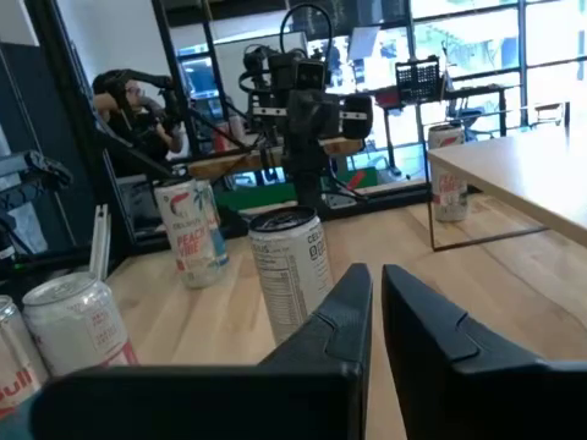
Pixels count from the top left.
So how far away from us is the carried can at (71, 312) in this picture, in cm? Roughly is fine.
31 centimetres.

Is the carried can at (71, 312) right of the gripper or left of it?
Left.

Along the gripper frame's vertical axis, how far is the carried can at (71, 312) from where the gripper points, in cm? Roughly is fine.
12 centimetres down.

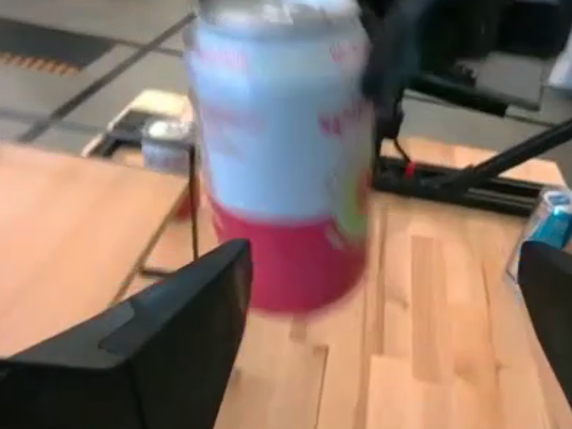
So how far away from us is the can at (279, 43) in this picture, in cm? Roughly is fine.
14 centimetres.

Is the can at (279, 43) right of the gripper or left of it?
Left.

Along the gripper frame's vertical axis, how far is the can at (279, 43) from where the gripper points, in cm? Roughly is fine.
5 centimetres up.

